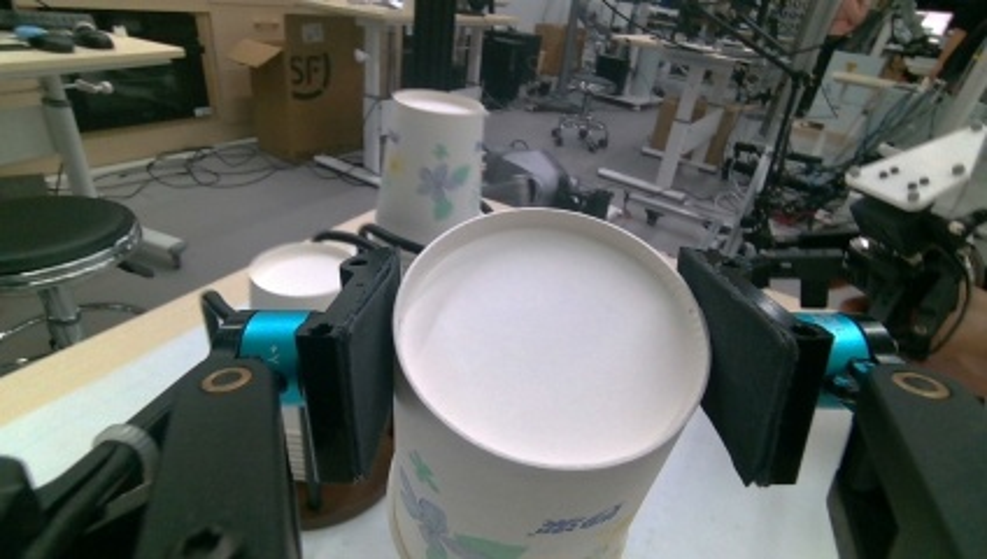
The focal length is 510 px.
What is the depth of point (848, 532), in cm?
7.0
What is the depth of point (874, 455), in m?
0.063
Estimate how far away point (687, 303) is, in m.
0.097
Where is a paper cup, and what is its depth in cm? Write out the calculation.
Location: (552, 341)
Edge pixels: (397, 381), (702, 390)
Span in the image = sqrt((702 - 397)^2 + (390 - 381)^2) = 305 px
Real span ≈ 5.1 cm
Depth = focal length * real span / span in the image = 510 * 5.1 / 305 = 8.5 cm
